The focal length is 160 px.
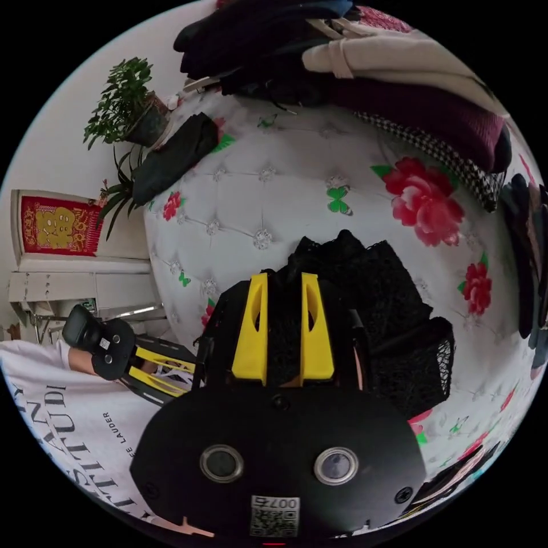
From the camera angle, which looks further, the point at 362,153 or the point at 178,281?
the point at 178,281

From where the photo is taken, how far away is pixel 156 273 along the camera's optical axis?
343 mm

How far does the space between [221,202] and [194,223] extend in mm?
73

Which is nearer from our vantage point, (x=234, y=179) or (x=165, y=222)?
(x=234, y=179)

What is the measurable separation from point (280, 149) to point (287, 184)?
0.075 m

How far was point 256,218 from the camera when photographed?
231 mm

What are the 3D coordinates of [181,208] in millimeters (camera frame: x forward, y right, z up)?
(303, -209, 160)

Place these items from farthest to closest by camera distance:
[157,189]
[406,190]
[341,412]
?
[157,189] → [406,190] → [341,412]

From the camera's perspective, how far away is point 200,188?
0.922ft

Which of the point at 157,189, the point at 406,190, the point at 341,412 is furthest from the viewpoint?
the point at 157,189

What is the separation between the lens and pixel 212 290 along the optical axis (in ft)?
0.872

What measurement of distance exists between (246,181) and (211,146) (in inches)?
6.32

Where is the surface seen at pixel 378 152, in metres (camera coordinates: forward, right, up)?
(0.158, 0.149, 0.183)

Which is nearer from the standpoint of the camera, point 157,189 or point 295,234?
point 295,234

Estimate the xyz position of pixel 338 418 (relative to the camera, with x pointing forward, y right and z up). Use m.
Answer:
(0.038, 0.020, -0.044)

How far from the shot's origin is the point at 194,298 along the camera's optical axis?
11.20 inches

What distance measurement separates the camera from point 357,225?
0.179 meters

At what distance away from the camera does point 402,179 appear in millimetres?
150

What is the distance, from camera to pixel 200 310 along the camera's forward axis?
28.0 centimetres

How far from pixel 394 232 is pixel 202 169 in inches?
14.72

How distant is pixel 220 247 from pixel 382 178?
0.876 ft

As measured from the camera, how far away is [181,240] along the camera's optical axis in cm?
29.8

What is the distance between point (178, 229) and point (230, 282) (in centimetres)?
18.6
